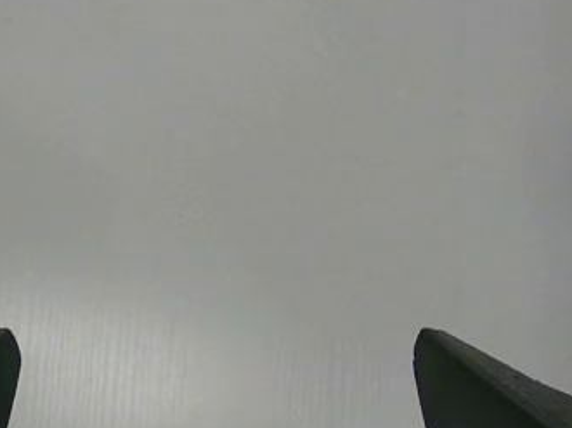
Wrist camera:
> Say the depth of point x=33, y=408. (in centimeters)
approx. 33.0 centimetres
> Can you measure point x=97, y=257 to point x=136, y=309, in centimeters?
approx. 3.6 centimetres
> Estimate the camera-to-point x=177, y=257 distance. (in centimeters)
approx. 38.6 centimetres
